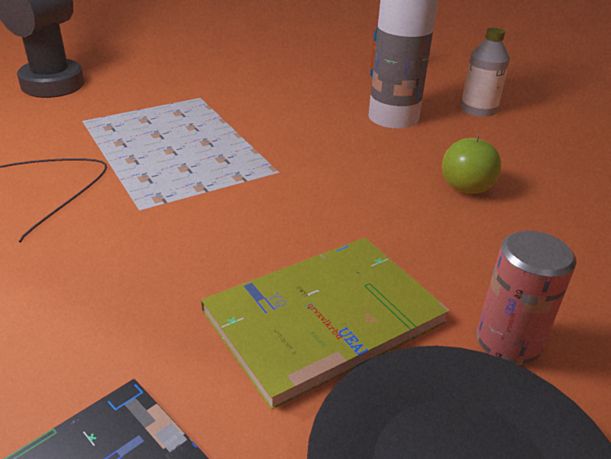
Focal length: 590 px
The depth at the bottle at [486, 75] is 101 cm.
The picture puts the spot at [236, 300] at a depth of 62 cm.
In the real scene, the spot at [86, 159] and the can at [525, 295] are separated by 65 cm, point to point.
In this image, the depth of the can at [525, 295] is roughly 53 cm.
